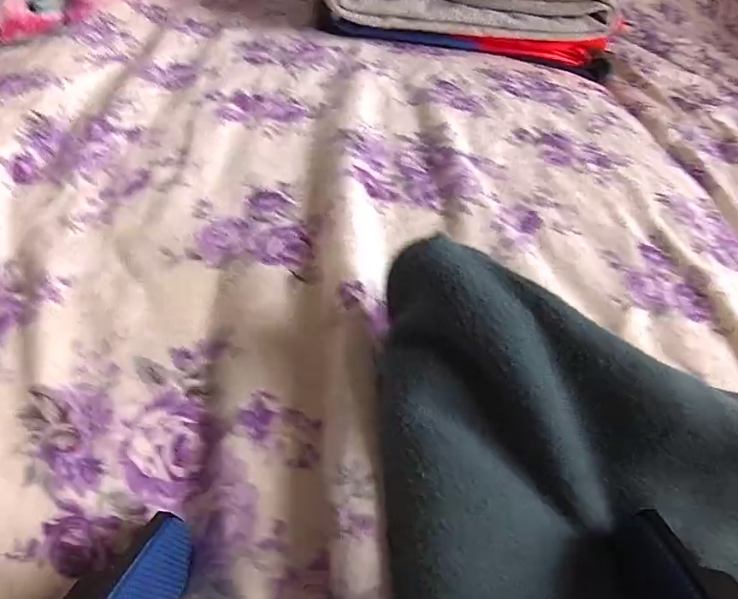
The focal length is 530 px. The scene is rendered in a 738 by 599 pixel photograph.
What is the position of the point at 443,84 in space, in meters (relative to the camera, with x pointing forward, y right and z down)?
(0.316, 0.045, -0.140)

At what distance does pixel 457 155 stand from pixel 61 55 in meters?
0.26

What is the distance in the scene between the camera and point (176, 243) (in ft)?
0.58

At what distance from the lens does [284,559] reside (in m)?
0.10

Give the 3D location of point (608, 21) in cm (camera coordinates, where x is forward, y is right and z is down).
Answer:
(36.7, 19.3, -24.3)

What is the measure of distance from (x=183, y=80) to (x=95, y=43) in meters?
0.09

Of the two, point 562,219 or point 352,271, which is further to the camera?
point 562,219

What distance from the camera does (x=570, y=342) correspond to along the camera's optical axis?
12.7 centimetres

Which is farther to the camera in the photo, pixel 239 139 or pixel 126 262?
pixel 239 139

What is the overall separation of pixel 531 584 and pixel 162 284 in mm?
137

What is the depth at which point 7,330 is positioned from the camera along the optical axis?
0.14 metres

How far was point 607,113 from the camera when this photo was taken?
0.34 m

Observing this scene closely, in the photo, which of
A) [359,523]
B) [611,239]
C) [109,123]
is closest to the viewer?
[359,523]

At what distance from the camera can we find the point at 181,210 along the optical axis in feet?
0.62

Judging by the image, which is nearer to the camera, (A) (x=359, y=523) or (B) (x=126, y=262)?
(A) (x=359, y=523)

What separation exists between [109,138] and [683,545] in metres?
0.27

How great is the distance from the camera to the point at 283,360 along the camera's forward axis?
0.476ft

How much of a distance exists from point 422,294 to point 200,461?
0.07m

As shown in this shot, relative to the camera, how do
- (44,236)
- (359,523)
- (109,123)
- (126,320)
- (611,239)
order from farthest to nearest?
1. (109,123)
2. (611,239)
3. (44,236)
4. (126,320)
5. (359,523)

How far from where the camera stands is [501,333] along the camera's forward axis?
0.13m

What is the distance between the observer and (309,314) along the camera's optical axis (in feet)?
0.52

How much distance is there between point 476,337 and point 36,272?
0.15 metres

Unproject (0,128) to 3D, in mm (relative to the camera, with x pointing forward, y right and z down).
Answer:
(206, -184, -92)
